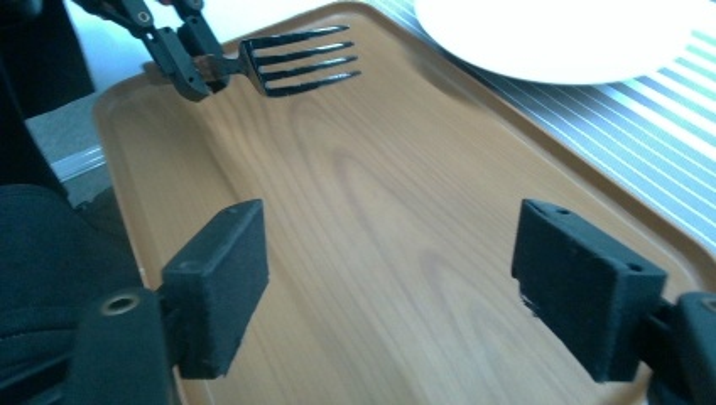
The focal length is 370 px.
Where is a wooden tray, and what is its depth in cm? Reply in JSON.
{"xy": [390, 162], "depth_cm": 25.5}
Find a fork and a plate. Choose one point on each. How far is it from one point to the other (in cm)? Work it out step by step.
Fork: pixel (215, 66), depth ~ 20.9 cm
Plate: pixel (547, 41), depth ~ 32.4 cm
Difference in the image plane ~ 25.9 cm
Depth difference = 32.4 - 20.9 = 11.5 cm
Total distance = sqrt(difference in the image plane**2 + depth difference**2) = sqrt(25.9**2 + 11.5**2) = 28.3 cm
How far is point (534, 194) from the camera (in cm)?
23.4
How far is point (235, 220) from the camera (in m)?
0.088
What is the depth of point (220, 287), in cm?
7.3
